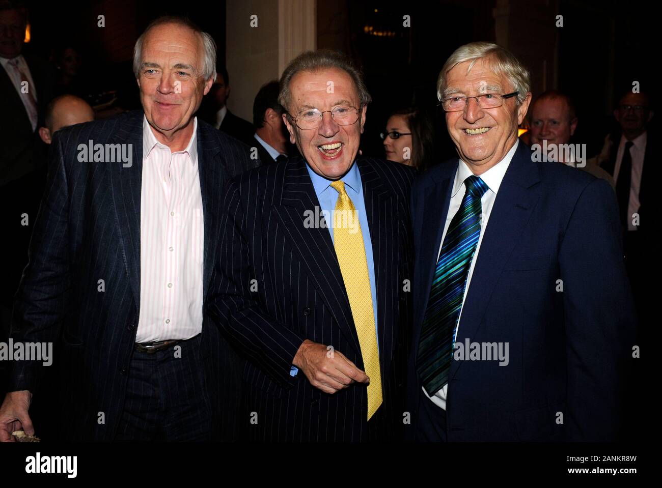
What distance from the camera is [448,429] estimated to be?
1713mm

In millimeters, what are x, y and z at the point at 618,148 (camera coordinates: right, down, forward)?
(2880, -952, 5445)

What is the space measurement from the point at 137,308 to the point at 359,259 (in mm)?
801

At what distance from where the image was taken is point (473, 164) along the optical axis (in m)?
1.87

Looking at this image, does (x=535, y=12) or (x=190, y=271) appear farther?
(x=535, y=12)

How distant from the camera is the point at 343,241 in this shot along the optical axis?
192 centimetres

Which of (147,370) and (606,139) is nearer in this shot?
(147,370)

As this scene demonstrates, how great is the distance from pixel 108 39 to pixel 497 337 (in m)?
5.72

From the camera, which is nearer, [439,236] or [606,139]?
[439,236]

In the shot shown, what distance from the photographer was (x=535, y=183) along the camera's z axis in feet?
5.67

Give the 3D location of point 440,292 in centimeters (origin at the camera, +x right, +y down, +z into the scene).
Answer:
(36, 16, 180)

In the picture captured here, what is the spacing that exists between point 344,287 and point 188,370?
0.68 m

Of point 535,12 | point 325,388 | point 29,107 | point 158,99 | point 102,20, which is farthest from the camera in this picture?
point 535,12

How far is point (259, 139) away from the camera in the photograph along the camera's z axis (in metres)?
4.44

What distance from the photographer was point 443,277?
1.81m

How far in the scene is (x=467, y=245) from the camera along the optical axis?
1.77 metres

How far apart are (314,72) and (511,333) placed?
113 centimetres

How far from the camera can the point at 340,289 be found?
5.98ft

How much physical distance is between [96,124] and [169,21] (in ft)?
1.57

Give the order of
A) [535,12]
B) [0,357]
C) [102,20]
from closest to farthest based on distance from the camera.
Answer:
[0,357]
[102,20]
[535,12]

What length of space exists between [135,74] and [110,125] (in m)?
0.23

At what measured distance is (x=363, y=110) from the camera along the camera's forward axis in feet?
6.97

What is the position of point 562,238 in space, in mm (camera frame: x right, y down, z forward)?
(697, -17, 1641)
